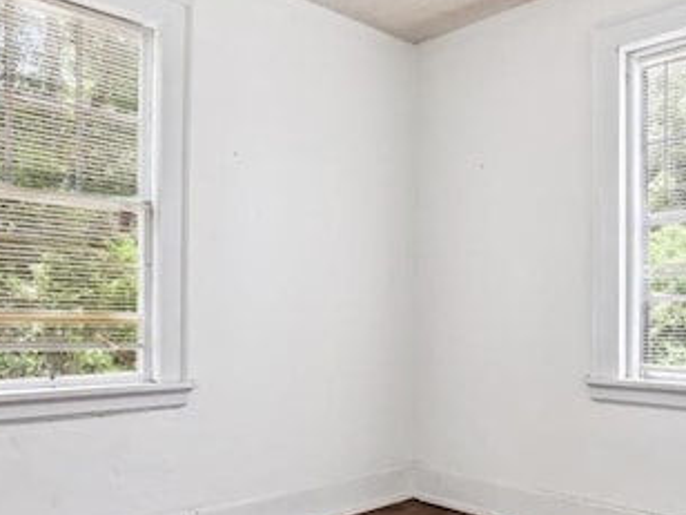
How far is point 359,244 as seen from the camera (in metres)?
4.15

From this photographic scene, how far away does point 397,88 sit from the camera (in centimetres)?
443

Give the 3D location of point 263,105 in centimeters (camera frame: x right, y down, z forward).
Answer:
(-41, -79, 371)

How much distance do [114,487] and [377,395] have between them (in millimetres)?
1686

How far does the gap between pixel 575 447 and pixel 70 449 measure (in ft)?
7.98

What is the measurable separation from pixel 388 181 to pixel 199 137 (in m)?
1.35

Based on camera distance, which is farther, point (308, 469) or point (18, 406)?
point (308, 469)

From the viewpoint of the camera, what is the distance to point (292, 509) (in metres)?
3.64

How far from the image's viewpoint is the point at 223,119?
139 inches

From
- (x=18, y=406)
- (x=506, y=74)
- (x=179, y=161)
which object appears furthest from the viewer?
(x=506, y=74)

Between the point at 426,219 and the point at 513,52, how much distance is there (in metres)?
1.11

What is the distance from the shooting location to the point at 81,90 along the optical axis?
122 inches

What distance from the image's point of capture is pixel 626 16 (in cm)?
341

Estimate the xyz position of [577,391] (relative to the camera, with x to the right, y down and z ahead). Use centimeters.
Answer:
(123, 70, 348)

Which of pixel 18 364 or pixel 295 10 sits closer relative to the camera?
pixel 18 364

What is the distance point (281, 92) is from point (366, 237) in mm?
980

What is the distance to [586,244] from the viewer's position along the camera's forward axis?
3503mm

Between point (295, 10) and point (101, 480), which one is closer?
point (101, 480)

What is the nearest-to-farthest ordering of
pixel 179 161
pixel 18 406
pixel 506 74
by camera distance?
pixel 18 406
pixel 179 161
pixel 506 74

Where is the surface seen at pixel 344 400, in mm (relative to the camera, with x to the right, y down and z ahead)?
(13, 844, 3985)

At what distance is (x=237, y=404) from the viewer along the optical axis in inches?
137

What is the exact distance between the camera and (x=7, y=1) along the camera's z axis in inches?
115

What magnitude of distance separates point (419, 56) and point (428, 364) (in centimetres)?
198
